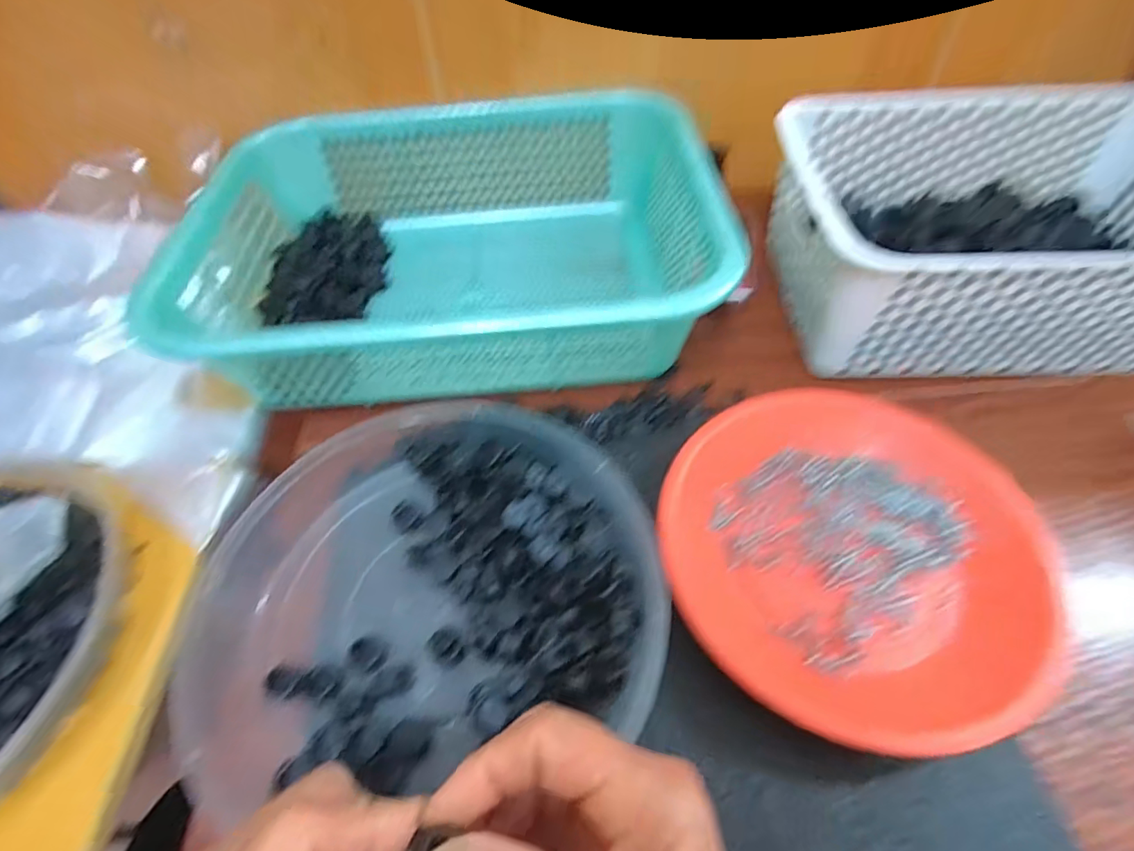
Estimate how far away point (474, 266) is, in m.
0.387
